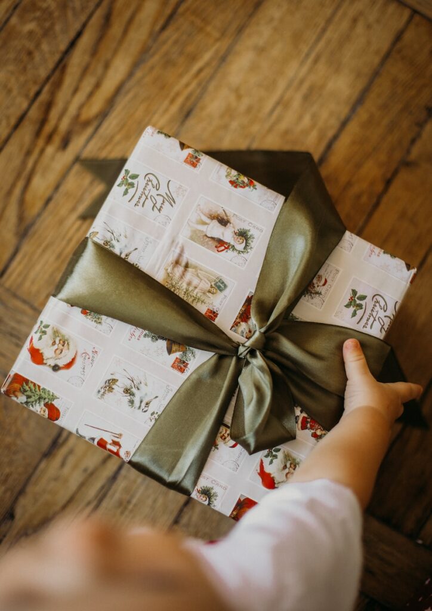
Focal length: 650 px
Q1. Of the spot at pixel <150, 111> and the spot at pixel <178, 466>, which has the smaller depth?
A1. spot at pixel <178, 466>

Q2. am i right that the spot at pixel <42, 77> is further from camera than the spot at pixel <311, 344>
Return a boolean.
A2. true

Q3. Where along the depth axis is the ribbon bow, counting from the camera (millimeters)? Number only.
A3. 475

